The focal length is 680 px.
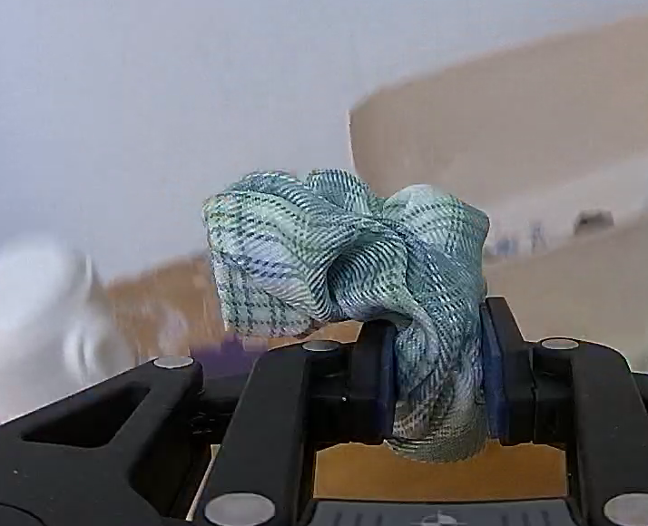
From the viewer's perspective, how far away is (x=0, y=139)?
466 millimetres

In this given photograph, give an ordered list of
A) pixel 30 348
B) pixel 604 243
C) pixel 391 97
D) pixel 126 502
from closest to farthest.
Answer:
1. pixel 126 502
2. pixel 30 348
3. pixel 604 243
4. pixel 391 97

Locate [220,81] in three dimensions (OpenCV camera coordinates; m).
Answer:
(-0.078, -0.131, 0.482)

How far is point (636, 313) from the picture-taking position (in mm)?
285

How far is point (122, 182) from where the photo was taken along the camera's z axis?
1.663ft

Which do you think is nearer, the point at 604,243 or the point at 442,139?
the point at 604,243

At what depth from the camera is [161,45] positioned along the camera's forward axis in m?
0.458

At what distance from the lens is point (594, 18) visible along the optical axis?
1.685 ft

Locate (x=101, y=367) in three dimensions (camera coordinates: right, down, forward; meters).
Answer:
(-0.072, 0.035, 0.208)

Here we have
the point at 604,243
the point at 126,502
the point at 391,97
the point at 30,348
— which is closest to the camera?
the point at 126,502

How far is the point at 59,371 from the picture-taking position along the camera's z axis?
203 mm

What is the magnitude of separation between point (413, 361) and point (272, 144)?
0.411m

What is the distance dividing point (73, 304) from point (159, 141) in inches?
12.20

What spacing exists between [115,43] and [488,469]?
1.205ft

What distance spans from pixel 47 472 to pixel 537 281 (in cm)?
22.6

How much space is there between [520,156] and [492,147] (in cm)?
2.3

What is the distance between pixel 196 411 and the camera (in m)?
0.099

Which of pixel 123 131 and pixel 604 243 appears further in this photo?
pixel 123 131

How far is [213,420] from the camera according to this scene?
0.330 feet

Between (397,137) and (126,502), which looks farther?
(397,137)

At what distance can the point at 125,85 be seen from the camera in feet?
1.535

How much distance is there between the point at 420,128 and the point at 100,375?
0.947ft

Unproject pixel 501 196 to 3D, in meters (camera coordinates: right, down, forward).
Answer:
(0.126, -0.047, 0.467)
